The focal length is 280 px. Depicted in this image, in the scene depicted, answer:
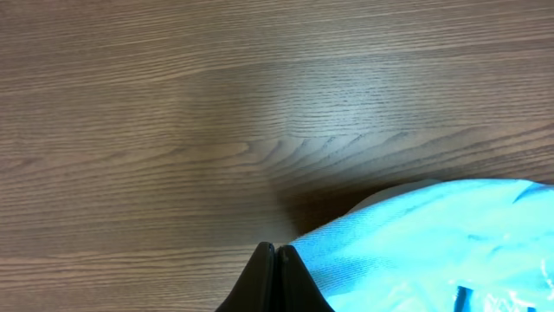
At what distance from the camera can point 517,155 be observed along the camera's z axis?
1.074ft

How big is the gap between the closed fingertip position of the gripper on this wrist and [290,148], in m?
0.241

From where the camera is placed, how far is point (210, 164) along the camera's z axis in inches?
13.17

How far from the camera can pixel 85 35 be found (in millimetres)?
327

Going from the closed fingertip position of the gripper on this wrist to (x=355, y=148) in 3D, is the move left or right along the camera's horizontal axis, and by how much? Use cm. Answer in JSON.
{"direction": "right", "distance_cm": 9.1}

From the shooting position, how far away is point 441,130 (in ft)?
1.073

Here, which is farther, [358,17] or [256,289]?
[358,17]

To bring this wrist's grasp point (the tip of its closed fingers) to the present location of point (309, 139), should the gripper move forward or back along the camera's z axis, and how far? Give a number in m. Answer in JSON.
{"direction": "forward", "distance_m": 0.235}

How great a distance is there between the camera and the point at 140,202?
0.339 metres

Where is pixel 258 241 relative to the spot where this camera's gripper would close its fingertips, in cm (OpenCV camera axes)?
(-2.3, 6.8, 24.5)

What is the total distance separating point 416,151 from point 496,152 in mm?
94

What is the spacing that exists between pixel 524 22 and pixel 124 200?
20.08 inches

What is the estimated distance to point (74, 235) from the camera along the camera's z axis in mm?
344

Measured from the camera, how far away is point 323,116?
0.328 meters

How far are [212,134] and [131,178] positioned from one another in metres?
0.113

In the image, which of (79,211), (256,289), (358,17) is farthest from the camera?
(79,211)

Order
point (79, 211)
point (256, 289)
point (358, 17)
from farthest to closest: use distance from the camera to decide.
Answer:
point (79, 211)
point (358, 17)
point (256, 289)

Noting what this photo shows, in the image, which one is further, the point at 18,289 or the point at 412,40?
the point at 18,289

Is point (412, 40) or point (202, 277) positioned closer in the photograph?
point (412, 40)

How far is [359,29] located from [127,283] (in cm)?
41.5

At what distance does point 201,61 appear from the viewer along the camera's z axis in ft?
1.072

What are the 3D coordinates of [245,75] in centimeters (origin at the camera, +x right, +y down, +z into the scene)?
(-3.8, -9.4, 32.7)

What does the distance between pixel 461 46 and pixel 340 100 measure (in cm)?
15.2

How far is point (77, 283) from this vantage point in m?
0.348

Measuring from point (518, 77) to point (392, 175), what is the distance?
18.3 cm

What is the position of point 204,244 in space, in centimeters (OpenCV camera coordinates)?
(-8.9, 10.7, 34.1)

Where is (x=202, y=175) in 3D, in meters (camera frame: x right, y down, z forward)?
(-0.091, 0.022, 0.336)
